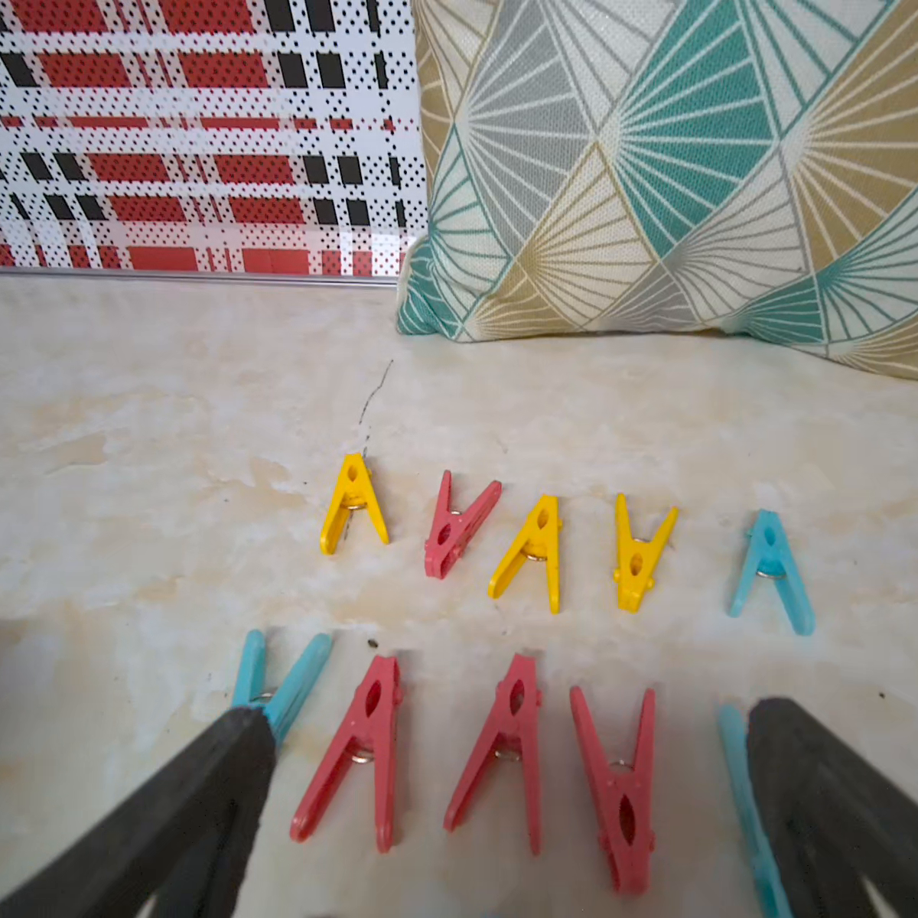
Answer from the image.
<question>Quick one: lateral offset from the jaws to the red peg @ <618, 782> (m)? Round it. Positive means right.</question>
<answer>0.04</answer>
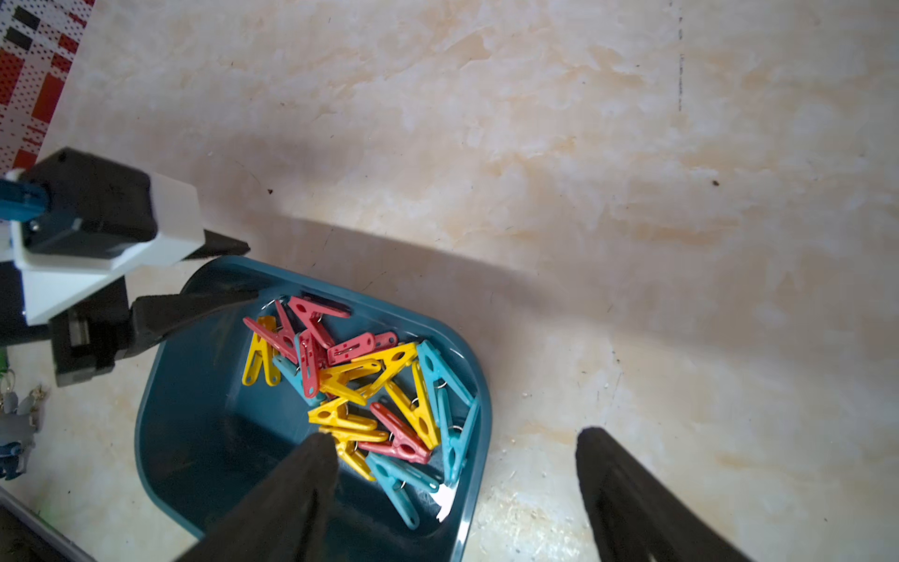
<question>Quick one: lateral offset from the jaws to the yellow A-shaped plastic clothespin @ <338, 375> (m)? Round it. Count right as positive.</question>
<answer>-0.09</answer>
